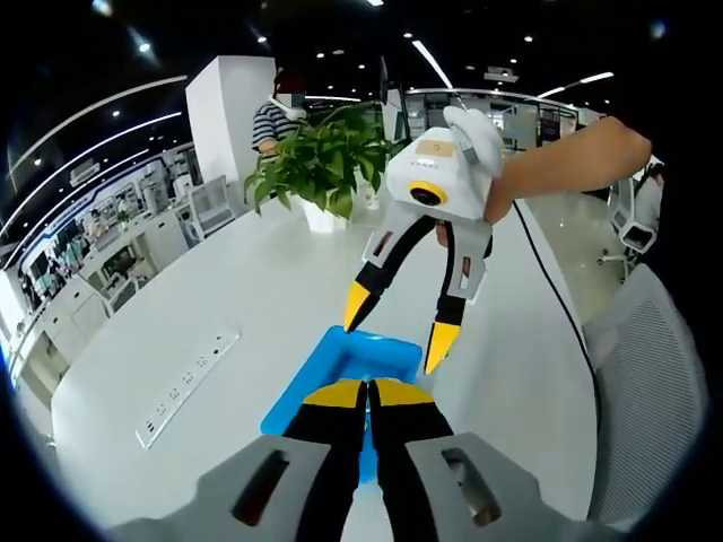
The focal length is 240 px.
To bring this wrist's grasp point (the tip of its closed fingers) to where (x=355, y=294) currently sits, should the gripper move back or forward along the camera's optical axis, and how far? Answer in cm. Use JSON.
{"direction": "forward", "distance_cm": 10.1}

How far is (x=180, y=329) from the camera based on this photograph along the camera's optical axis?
0.389m

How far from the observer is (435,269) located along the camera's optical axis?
466 millimetres

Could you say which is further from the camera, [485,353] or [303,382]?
[485,353]

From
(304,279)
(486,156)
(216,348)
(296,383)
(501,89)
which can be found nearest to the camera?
(486,156)

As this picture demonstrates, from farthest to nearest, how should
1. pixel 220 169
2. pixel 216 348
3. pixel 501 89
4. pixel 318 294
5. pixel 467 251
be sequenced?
1. pixel 501 89
2. pixel 220 169
3. pixel 318 294
4. pixel 216 348
5. pixel 467 251

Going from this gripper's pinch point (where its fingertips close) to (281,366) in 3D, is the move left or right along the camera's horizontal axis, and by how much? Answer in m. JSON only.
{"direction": "left", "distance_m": 0.127}

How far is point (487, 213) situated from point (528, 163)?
0.248 feet

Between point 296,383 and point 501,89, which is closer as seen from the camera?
point 296,383

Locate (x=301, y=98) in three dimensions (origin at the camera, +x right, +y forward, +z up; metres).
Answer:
(-0.432, 1.232, 1.141)

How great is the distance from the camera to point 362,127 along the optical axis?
52.8 centimetres

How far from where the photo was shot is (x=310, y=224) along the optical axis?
69.2 centimetres

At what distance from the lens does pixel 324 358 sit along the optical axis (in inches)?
11.18

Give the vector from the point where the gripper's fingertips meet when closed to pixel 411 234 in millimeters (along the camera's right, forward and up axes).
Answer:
(36, 91, 91)

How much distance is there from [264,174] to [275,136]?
2.859 feet

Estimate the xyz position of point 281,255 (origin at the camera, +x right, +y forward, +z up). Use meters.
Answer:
(-0.221, 0.597, 0.041)

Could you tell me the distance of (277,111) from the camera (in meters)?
1.146

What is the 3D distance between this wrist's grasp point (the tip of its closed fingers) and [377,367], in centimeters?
19.3

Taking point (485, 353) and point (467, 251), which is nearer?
point (467, 251)

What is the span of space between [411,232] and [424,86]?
20.092 ft

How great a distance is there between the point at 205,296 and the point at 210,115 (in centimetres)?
311.8

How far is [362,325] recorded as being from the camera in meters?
0.366

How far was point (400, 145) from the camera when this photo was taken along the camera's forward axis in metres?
1.678

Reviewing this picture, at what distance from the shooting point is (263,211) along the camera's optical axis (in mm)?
978

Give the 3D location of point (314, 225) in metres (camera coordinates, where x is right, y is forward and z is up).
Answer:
(-0.152, 0.680, 0.135)

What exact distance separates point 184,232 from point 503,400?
2.775 meters

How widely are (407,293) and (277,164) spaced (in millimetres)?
427
